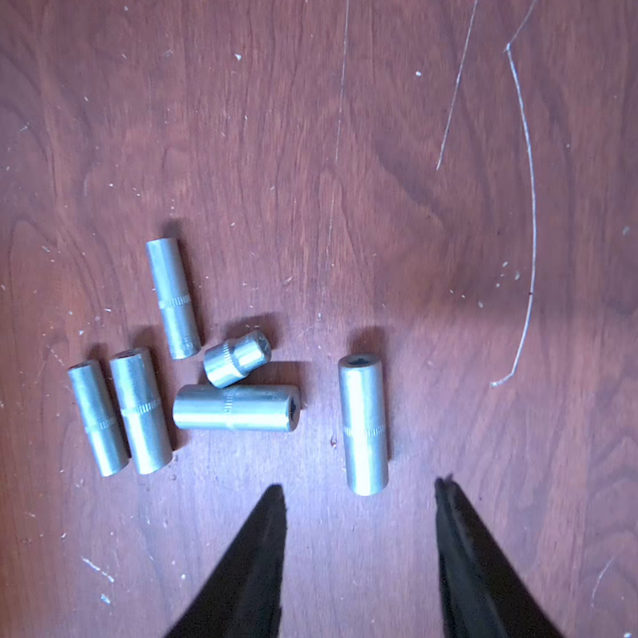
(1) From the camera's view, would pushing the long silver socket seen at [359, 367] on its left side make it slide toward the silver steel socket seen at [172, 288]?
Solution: No
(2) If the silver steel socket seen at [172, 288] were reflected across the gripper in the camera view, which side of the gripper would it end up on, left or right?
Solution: Right
